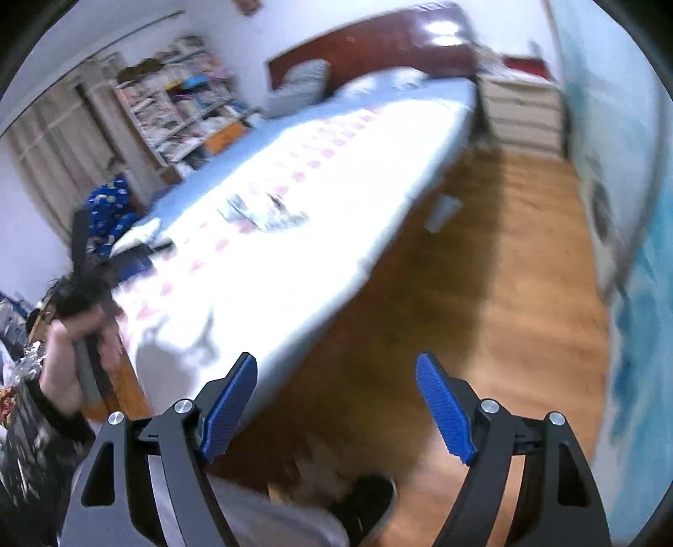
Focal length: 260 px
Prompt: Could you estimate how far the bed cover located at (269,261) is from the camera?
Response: Estimated at 364 mm.

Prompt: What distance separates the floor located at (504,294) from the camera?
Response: I'd estimate 689 mm.

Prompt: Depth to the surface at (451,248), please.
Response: Looks like 878 mm.

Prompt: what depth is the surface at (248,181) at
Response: Looks like 728 mm.

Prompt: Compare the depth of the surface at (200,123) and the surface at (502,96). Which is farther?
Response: The surface at (200,123), I'd say.

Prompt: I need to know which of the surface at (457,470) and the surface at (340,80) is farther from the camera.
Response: My answer is the surface at (340,80).

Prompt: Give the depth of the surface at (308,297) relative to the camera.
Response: It's 299 mm away.

